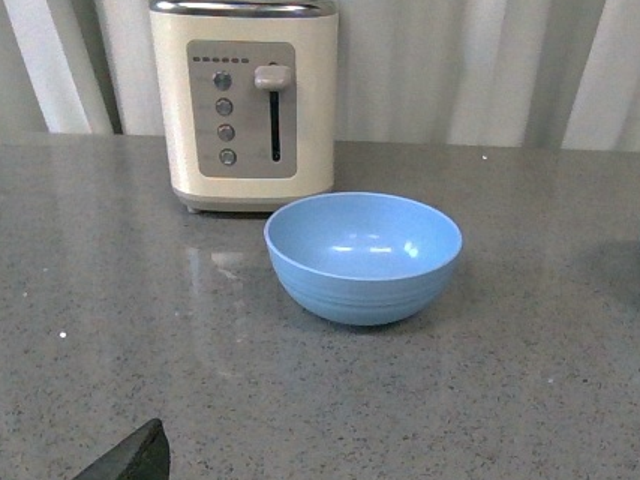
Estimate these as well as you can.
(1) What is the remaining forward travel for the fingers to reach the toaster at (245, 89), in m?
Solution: About 0.431 m.
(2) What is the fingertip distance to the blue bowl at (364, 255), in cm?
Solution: My estimate: 38.2 cm.
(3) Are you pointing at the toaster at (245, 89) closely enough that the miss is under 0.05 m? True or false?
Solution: false
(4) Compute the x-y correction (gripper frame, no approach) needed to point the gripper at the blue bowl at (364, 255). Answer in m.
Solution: Go 0.001 m left and 0.128 m down.
